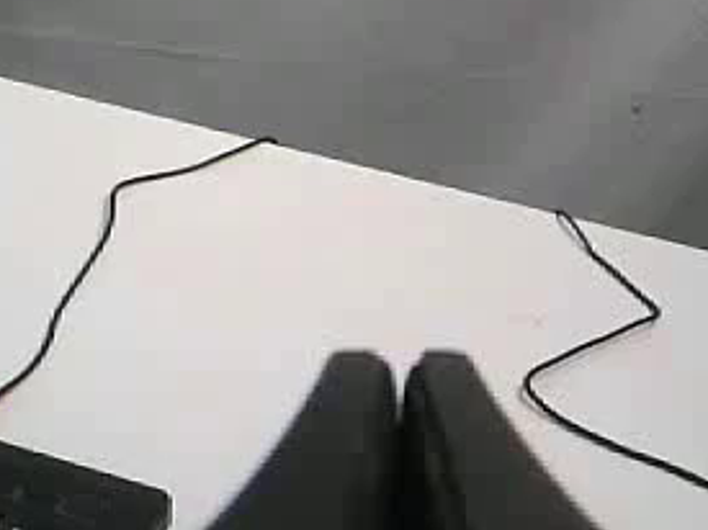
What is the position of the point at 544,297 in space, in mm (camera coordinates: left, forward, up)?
(-94, 625, -16)

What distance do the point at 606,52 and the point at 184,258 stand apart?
746 millimetres

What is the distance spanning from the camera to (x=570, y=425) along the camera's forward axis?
0.53m

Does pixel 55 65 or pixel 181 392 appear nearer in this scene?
pixel 181 392

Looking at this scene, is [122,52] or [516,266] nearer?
[516,266]

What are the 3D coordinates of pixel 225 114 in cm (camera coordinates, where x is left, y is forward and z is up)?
(13.4, 131.1, 15.6)

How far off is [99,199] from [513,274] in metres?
0.21

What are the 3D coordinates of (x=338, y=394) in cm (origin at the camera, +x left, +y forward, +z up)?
(0.1, 10.7, -1.1)

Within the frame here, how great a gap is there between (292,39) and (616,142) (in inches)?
13.59

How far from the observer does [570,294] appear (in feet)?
2.08

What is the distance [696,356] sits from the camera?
1.964 ft

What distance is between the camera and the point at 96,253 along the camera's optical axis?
58.6 cm

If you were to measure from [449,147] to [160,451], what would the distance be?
865mm

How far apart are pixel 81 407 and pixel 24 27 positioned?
89.3 centimetres

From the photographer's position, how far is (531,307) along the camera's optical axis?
61.5 centimetres

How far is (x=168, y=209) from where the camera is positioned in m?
0.64

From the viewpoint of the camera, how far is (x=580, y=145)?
1282mm

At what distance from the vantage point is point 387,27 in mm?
1248

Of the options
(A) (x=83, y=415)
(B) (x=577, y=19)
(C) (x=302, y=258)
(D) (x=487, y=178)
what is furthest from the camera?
(D) (x=487, y=178)

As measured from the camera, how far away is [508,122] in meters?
1.28

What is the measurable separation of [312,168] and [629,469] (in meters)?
0.28

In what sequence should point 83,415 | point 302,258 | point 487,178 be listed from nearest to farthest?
point 83,415, point 302,258, point 487,178

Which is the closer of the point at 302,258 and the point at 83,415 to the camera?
the point at 83,415
